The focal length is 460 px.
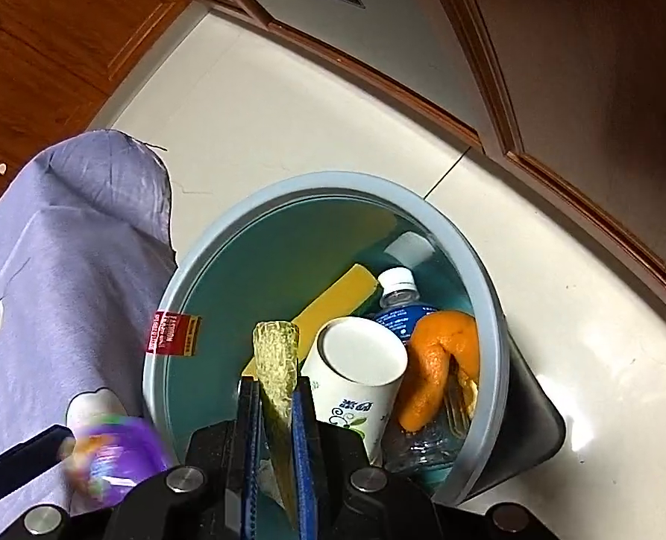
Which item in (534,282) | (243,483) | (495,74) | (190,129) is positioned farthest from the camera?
(190,129)

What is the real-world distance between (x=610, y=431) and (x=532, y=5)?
0.51m

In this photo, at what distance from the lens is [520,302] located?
2.000 feet

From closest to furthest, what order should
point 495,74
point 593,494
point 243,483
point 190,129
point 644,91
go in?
point 243,483 < point 644,91 < point 495,74 < point 593,494 < point 190,129

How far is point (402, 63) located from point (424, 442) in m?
0.49

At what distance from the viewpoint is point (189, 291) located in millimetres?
311

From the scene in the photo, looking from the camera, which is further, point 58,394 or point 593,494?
point 593,494

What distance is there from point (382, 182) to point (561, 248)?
0.47 meters

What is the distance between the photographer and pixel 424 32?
428mm

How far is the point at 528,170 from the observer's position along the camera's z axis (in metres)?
0.52

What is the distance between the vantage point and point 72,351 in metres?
0.26

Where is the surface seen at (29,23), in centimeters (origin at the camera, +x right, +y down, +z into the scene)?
(-82.4, -71.0, 93.9)

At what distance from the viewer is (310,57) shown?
97.3cm

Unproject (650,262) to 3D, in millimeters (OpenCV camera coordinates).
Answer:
(352, -10, 416)

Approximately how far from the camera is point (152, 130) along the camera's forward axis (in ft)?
4.00

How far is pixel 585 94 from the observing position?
29.5 cm

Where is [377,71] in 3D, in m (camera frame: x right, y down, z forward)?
(0.079, -0.328, 0.708)

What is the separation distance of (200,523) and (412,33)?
507mm

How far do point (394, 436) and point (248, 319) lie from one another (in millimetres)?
150

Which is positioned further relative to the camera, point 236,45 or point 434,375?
point 236,45

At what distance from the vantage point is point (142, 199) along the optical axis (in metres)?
0.50

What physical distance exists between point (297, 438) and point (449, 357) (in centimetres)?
20.6

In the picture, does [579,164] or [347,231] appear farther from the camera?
[579,164]
